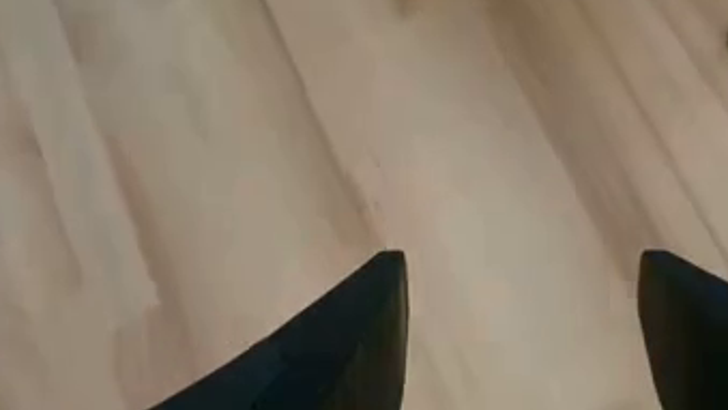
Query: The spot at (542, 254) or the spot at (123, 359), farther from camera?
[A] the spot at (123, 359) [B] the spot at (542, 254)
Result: A
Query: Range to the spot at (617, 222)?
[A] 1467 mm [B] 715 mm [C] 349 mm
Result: C
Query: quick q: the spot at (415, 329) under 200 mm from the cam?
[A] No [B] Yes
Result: A
